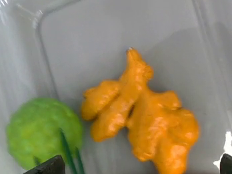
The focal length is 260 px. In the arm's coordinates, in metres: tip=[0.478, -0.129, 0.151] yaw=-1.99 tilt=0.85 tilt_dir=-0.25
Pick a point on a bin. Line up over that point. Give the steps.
Bin: pixel (8, 7)
Spot straight below the gripper: (160, 138)
Error right in the picture ≈ -0.184 m
Error up in the picture ≈ 0.150 m
Picture right, in the arm's axes = (cos(yaw), sin(yaw)) = (cos(-1.99), sin(-1.99)) = (-0.407, -0.913)
Picture up, in the arm's axes = (-sin(yaw), cos(yaw)) = (0.913, -0.407)
Move = error right * picture right + error up * picture up = -0.184 * (-0.407, -0.913) + 0.150 * (0.913, -0.407) = (0.212, 0.107) m
Target = tip + move = (0.478, -0.129) + (0.212, 0.107) = (0.690, -0.022) m
Length of the move = sqrt(0.212^2 + 0.107^2) = 0.237 m
Already lined up (within 0.02 m)? 0.237 >= 0.02, so no
